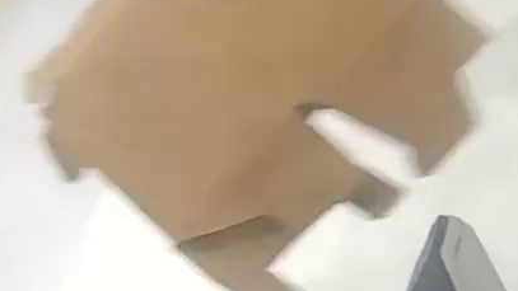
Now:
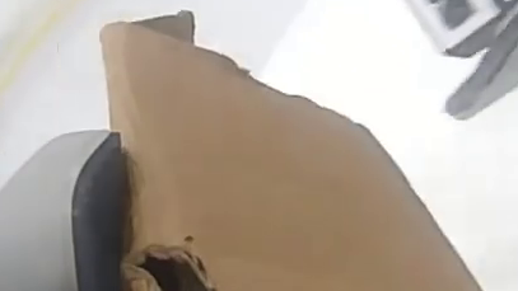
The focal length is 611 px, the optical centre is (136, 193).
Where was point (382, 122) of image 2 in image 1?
hidden
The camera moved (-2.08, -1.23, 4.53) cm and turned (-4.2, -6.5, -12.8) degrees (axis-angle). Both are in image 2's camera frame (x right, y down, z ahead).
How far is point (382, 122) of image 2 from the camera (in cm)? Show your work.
In image 1: hidden, so can't triangulate
Depth ≈ 59.1 cm
